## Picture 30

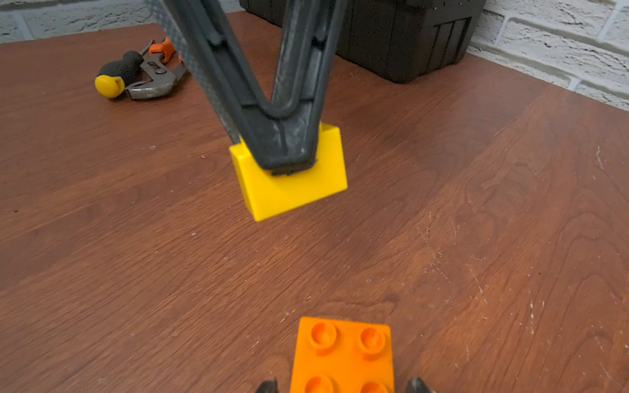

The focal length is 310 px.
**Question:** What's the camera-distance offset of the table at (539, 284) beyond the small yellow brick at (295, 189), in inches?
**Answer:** 3.7 inches

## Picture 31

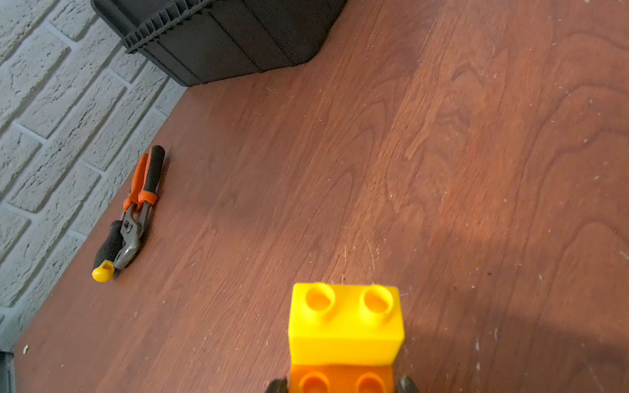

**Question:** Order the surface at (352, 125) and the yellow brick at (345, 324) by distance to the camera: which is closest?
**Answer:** The yellow brick at (345, 324)

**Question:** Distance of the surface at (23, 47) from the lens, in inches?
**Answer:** 21.4 inches

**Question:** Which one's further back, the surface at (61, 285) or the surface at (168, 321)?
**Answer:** The surface at (61, 285)

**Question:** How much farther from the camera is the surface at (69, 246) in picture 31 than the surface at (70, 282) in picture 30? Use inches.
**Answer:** 16.1 inches

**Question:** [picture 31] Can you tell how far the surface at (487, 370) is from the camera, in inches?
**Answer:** 4.5 inches

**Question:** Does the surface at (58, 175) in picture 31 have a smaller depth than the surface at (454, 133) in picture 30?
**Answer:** No

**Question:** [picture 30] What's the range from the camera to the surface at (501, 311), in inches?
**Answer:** 7.1 inches

